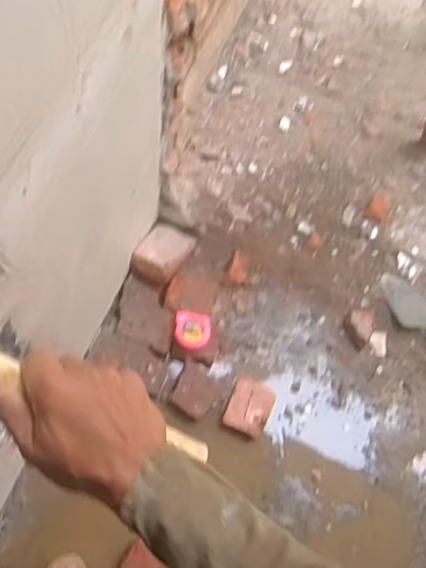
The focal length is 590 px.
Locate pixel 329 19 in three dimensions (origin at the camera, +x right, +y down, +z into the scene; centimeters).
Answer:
(33.8, -76.4, 180.8)

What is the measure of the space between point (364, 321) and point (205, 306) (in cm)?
39.9

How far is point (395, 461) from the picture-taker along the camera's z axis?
139.6cm

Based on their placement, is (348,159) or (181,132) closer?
(181,132)

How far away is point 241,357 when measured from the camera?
1440mm

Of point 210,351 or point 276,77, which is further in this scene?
point 276,77

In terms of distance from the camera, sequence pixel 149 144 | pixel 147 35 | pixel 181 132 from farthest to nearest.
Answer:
1. pixel 181 132
2. pixel 149 144
3. pixel 147 35

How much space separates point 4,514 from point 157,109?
904mm

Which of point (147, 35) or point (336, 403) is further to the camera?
point (336, 403)

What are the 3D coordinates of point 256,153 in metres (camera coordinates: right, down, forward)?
(0.115, -0.342, 1.609)

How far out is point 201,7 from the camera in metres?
1.025

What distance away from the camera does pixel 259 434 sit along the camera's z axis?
135.3 cm

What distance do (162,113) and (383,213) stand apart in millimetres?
685

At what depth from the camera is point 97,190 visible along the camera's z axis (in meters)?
0.977

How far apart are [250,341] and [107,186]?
60.5cm

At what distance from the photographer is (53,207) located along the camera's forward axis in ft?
2.744

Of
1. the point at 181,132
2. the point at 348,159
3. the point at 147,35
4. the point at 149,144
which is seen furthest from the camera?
the point at 348,159

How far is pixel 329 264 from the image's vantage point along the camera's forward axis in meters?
1.536

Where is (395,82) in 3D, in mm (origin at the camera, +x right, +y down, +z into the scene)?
(516, -564, 1750)

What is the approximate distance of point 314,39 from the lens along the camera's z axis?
1.778m

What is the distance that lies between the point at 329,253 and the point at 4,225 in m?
0.998

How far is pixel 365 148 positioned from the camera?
1.662 metres

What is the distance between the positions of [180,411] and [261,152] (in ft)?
2.357
